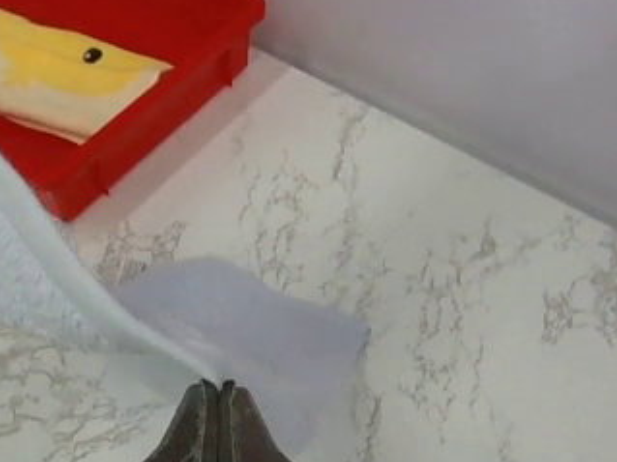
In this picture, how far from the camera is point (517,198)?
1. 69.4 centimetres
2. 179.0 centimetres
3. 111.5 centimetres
1
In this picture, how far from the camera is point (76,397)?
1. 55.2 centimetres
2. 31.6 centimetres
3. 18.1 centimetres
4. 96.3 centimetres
1
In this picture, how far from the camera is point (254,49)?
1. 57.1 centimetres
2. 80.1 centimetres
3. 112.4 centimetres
2
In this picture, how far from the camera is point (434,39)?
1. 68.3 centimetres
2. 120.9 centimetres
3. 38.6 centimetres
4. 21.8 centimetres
1
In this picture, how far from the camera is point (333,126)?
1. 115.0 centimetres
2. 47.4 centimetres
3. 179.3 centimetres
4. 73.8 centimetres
4
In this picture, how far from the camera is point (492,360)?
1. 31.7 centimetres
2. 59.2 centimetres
2
